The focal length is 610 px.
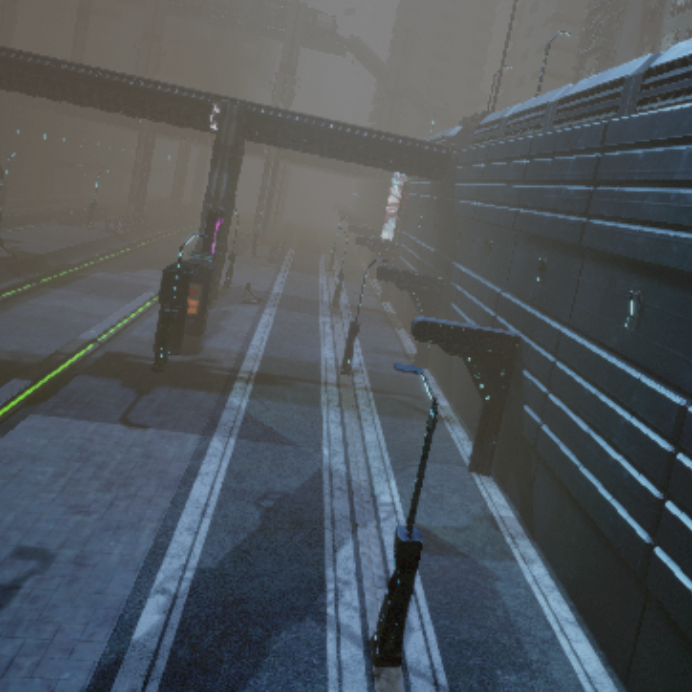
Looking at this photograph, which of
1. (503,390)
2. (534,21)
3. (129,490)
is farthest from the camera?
(534,21)

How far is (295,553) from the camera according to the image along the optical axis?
15.6 metres

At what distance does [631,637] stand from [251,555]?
27.3ft

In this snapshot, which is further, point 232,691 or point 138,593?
point 138,593

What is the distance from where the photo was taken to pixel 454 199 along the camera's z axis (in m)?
32.7

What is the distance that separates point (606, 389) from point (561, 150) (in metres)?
8.57

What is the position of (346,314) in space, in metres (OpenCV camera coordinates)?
(0.30, -2.45, 42.73)

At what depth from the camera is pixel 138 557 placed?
14.7 meters

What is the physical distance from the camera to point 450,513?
60.6 ft

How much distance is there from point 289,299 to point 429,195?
486 inches

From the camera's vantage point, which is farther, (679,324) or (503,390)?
(503,390)

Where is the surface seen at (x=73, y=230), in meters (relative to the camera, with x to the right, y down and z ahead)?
(-23.69, -10.74, 56.69)

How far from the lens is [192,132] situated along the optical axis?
66.6 meters

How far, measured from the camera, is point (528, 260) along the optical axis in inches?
815

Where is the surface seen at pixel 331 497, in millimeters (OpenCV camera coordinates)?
(-250, 4101, 18312)

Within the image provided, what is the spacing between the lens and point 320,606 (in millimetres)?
13924

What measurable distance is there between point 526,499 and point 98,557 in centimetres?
1125

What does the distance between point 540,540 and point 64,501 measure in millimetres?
12139

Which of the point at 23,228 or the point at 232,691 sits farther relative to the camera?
the point at 23,228

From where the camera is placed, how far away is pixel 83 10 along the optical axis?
67.6m

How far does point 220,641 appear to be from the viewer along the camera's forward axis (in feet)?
41.6

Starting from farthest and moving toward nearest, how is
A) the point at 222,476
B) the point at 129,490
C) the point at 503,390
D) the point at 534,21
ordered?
the point at 534,21
the point at 503,390
the point at 222,476
the point at 129,490

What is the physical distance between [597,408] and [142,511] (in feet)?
37.0
